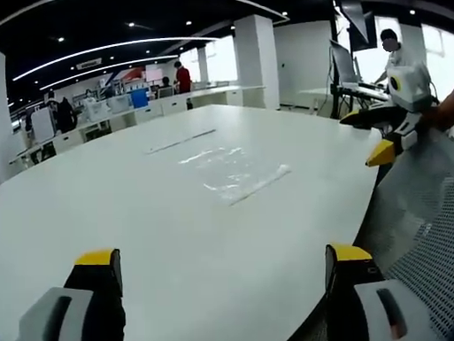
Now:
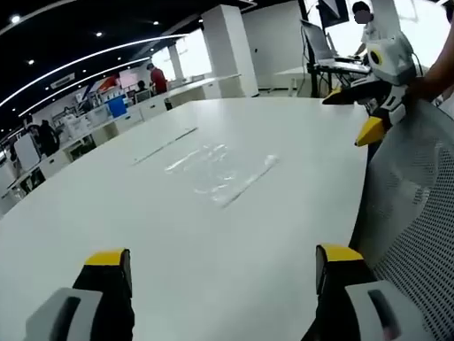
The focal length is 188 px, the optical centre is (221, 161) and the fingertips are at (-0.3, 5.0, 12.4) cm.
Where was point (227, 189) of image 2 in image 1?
[237, 189]
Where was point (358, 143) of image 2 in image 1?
[369, 163]
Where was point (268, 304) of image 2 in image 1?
[262, 304]
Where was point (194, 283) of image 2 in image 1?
[189, 276]
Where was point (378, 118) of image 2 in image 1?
[390, 141]
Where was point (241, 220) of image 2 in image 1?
[246, 220]
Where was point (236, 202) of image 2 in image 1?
[245, 202]
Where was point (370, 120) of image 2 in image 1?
[382, 143]
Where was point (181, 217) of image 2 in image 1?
[187, 210]
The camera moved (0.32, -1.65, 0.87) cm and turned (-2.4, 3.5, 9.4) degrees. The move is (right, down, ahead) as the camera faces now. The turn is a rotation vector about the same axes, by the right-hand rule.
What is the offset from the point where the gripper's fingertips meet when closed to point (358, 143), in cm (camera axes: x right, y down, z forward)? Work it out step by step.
Same point in image 1: (369, 163)
Lens distortion: too large to triangulate
Depth ≈ 19.4 cm
Right of the camera ≈ 17.7 cm
Down from the camera ≈ -2.4 cm
From the fingertips = (right, down, depth) - fingertips = (17.7, -2.4, 19.4) - (-0.3, 5.0, 12.4) = (18.0, -7.4, 7.0) cm
Would the fingertips close on that exact spot? no
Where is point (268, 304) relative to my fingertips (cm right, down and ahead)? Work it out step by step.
Same point in image 1: (262, 304)
Lens distortion: too large to triangulate
Depth ≈ 14.9 cm
Right of the camera ≈ 4.9 cm
Down from the camera ≈ 14.8 cm
From the fingertips = (right, down, depth) - fingertips = (4.9, 14.8, 14.9) - (-0.3, 5.0, 12.4) = (5.2, 9.8, 2.5) cm
Would the fingertips close on that exact spot? no
